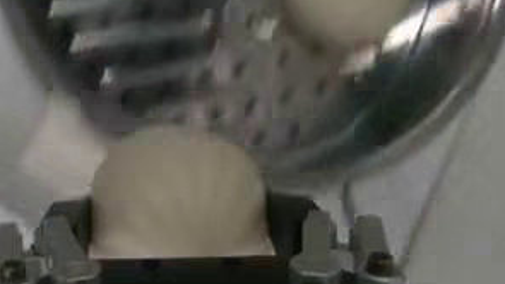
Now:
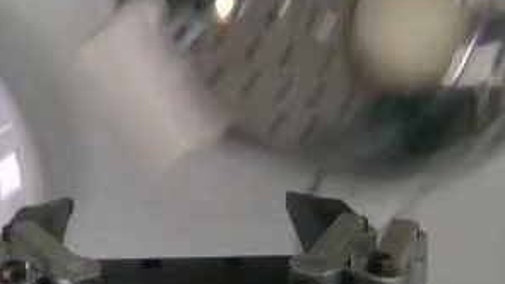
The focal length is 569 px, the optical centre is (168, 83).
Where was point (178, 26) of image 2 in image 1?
[113, 99]
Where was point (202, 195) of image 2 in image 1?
hidden
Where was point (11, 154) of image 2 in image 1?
hidden
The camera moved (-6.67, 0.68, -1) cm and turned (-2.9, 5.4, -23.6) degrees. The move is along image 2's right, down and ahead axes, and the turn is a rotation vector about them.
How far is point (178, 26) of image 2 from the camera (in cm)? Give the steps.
Match in image 1: (113, 99)
Lens distortion: small
Without the rotation = (113, 99) rotated by (2.9, -5.4, 23.6) degrees = (64, 36)
Shift in x = 64 - 178 = -114 px
Pixels from centre = 64 - 168 = -104 px
Depth = (focal length · move right - pixels from centre · move ahead) / shift = (569 · (-6.67) - (-104) · (-1)) / (-114) = (-3795.23 - 104) / (-114) = -3899.23 / (-114) = 34.2 cm
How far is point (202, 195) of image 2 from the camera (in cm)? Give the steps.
Match in image 1: hidden, so can't triangulate
Depth by eye ≈ 52.2 cm
